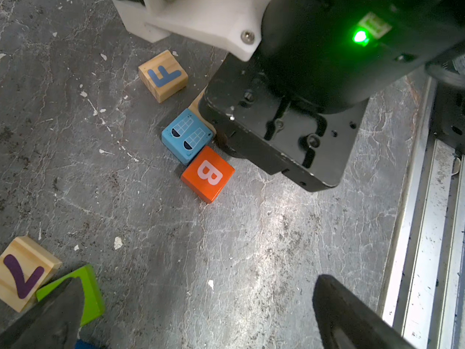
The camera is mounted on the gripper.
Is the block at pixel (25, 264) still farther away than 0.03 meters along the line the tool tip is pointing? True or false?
True.
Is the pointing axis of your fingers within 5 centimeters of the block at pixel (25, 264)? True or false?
False.
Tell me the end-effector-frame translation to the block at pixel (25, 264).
Left: 0.106 meters, then down: 0.037 meters, then forward: 0.044 meters.
